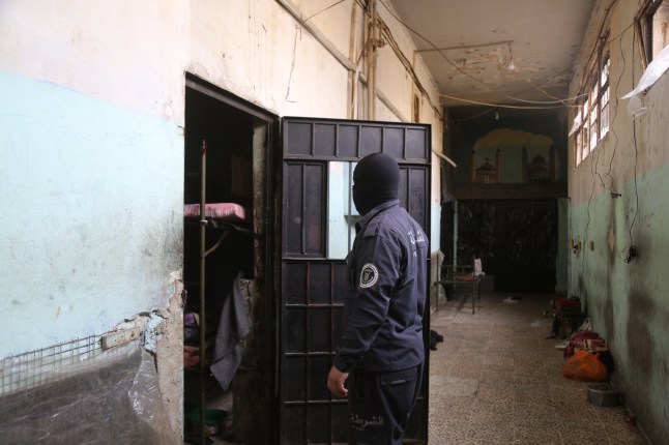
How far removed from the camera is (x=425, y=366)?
9.91 ft

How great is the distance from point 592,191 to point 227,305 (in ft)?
15.8

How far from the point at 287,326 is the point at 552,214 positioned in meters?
9.43

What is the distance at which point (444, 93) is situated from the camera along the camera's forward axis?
9.45 meters

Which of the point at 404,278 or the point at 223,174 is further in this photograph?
the point at 223,174

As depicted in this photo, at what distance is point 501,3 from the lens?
18.5 feet

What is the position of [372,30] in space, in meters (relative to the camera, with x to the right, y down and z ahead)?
(0.37, -1.88, 4.73)

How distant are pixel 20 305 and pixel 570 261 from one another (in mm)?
9137

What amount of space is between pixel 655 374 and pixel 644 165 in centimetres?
141

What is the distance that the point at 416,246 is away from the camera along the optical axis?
86.3 inches

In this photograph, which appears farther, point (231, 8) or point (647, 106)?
point (647, 106)

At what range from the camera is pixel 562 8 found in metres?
5.82

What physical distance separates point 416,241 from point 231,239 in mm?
1661

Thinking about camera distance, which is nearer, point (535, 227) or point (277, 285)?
point (277, 285)

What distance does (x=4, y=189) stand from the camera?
1362 millimetres

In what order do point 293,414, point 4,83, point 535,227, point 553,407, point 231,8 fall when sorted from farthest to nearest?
point 535,227 → point 553,407 → point 293,414 → point 231,8 → point 4,83

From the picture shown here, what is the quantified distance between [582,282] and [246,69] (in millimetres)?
6026

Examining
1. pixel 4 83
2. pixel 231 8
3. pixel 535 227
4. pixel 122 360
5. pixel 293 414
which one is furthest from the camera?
pixel 535 227

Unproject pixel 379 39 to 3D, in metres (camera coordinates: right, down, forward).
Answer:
(0.45, -1.81, 4.79)

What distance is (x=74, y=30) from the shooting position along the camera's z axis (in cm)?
157

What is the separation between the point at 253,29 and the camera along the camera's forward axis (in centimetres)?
268

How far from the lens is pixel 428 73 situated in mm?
8266

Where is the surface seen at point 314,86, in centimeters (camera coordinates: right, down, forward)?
(-15, -100, 356)
